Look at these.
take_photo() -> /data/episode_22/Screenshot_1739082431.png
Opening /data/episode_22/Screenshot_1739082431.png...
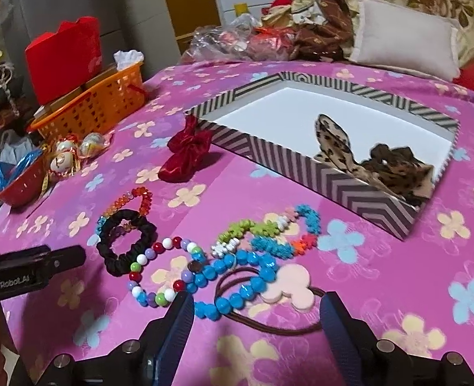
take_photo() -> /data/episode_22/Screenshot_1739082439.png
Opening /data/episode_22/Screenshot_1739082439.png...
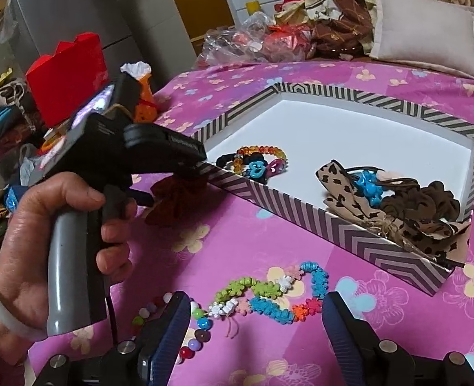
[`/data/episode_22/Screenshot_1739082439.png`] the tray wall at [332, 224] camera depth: 171 mm
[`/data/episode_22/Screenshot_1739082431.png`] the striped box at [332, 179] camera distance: 198 mm
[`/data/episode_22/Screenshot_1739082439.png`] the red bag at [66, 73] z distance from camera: 413 mm
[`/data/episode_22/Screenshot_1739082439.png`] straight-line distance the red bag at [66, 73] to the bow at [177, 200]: 436 mm
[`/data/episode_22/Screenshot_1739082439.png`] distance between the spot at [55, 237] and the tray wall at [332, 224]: 189 mm
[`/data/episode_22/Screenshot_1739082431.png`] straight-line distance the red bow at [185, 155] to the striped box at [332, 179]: 173 mm
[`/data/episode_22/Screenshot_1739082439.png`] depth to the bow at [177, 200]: 276 mm
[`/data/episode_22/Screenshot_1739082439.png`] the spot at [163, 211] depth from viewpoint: 275 mm
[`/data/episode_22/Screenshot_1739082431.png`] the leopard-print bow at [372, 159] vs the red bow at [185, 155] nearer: the leopard-print bow
